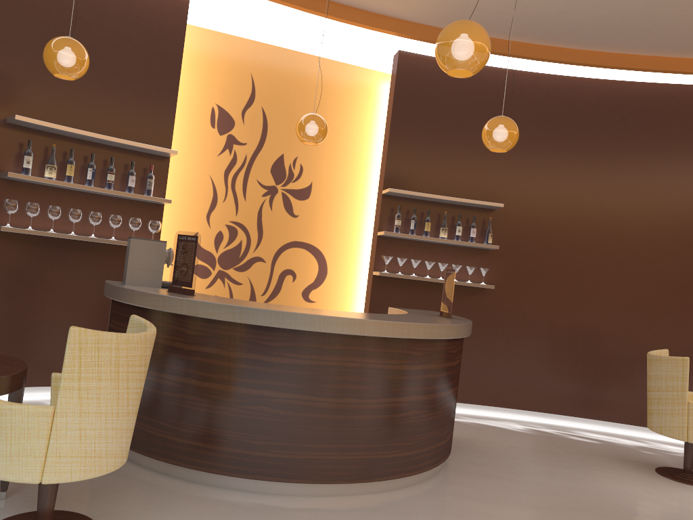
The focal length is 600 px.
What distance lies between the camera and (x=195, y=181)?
646cm

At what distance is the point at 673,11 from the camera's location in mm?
5328

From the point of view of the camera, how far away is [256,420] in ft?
11.6

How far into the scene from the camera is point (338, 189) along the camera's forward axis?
7.03 meters

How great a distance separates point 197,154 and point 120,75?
4.25ft

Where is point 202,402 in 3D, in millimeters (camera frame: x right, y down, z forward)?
(-862, 854, 3598)

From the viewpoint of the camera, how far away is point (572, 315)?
653 centimetres

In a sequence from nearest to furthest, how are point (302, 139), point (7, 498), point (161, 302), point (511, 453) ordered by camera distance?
1. point (7, 498)
2. point (161, 302)
3. point (511, 453)
4. point (302, 139)

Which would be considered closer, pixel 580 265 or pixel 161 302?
pixel 161 302

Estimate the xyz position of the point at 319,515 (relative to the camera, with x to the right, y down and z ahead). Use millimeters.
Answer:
(-153, 1428, 3355)

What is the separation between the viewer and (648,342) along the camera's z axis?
6.41 m

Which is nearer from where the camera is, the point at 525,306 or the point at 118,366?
the point at 118,366

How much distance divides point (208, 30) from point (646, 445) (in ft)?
20.5

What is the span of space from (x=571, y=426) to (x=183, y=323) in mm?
4656

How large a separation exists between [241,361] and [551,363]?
13.6 feet

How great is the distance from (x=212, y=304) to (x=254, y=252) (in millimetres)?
3173

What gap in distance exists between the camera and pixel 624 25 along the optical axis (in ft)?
18.7

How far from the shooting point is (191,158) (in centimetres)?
645

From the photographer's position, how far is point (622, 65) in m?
6.33

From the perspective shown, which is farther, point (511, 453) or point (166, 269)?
point (166, 269)

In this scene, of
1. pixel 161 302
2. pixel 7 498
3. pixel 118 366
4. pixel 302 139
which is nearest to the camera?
pixel 118 366

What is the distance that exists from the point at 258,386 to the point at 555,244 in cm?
422

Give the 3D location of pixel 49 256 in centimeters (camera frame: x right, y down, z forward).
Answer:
(-252, -3, 508)
